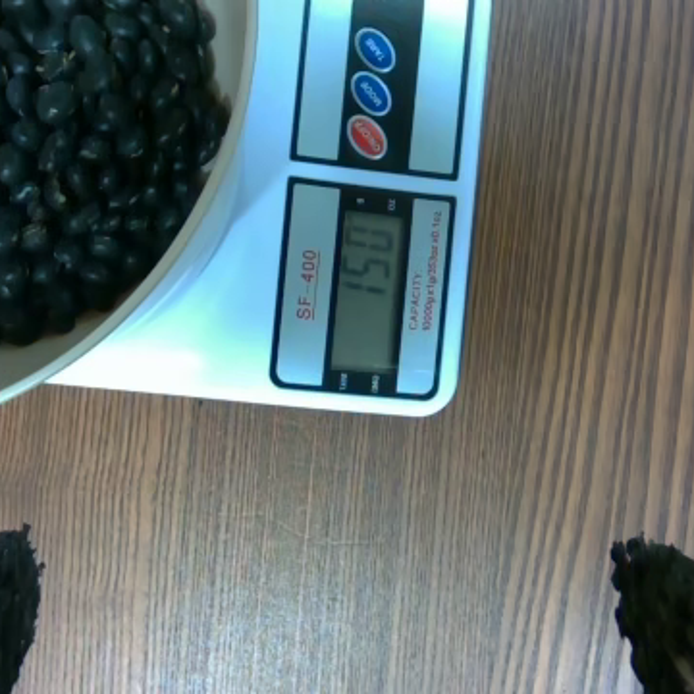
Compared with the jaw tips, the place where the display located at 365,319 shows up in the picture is higher.
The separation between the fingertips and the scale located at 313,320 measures 5 inches.
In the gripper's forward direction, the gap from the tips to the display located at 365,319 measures 5 inches.
